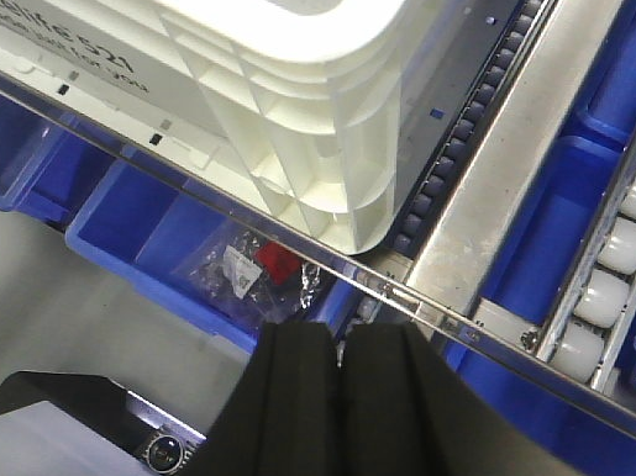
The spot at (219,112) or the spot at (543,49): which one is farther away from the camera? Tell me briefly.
the spot at (543,49)

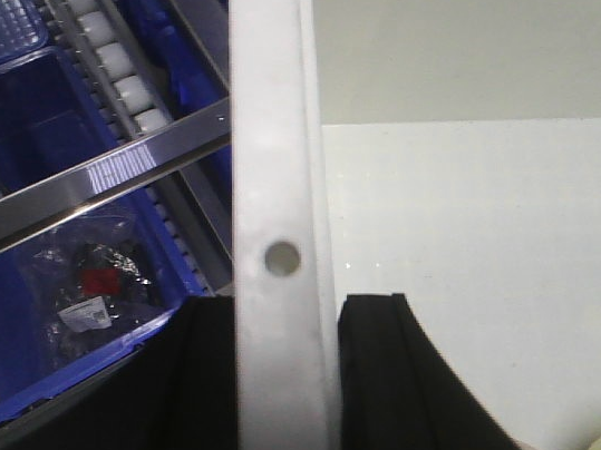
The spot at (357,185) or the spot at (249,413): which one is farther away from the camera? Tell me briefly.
the spot at (357,185)

